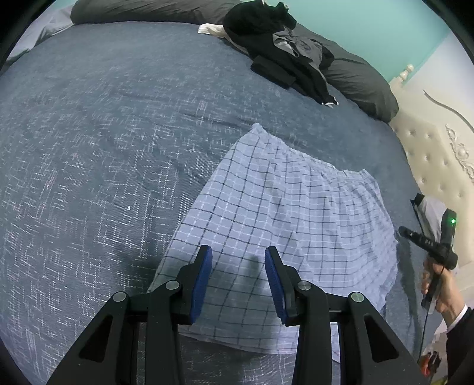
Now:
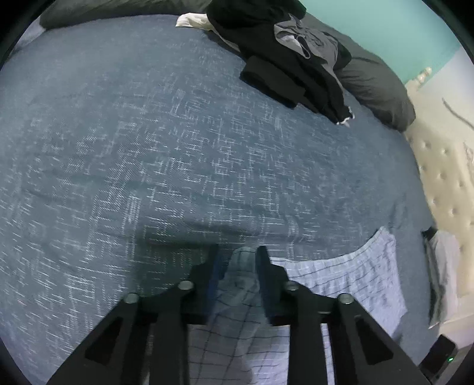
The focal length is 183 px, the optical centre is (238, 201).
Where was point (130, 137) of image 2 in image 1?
[194, 83]
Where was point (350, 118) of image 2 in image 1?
[334, 103]
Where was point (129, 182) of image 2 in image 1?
[198, 98]
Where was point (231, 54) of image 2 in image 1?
[241, 55]
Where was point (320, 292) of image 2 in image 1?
[319, 176]
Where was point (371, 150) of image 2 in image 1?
[354, 126]
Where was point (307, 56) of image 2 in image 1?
[296, 56]
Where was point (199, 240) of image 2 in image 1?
[240, 126]
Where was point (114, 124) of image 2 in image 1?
[182, 77]
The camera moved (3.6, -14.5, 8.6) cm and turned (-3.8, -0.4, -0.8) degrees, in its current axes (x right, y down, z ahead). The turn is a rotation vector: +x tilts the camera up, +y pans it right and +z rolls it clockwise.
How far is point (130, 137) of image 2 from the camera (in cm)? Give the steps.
Same point in image 1: (194, 83)
Lens distortion: too large to triangulate
Estimated depth ≈ 14.2 cm
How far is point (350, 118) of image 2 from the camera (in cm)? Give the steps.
Same point in image 1: (334, 103)
Lens distortion: too large to triangulate
Estimated depth ≈ 42.9 cm
